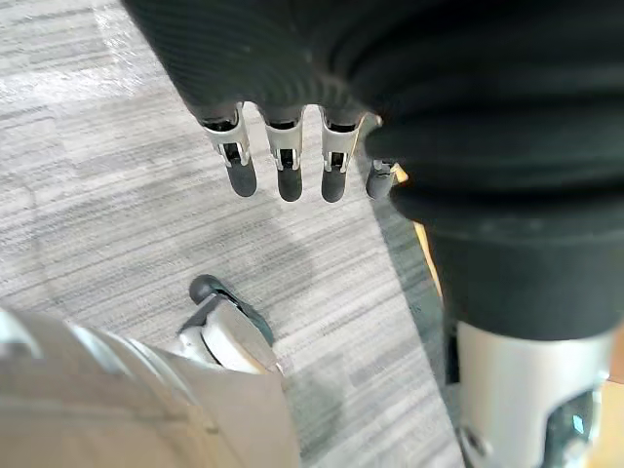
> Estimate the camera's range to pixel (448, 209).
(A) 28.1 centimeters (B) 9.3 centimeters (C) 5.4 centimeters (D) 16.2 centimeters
C
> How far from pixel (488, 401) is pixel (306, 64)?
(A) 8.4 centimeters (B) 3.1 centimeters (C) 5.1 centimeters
A
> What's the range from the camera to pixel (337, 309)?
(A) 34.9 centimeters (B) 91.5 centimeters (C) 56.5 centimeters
C
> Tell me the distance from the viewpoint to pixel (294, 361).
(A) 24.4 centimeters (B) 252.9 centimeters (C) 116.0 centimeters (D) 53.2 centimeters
D
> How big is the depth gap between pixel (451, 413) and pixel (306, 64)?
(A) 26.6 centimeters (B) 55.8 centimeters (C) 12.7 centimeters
B
